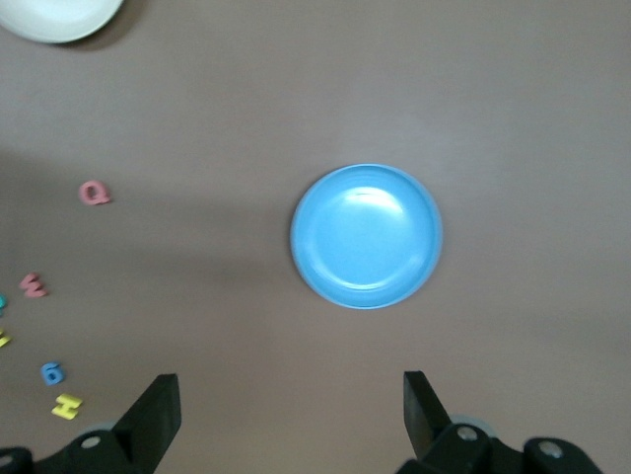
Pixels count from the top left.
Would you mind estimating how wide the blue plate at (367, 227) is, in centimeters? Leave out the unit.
20.1
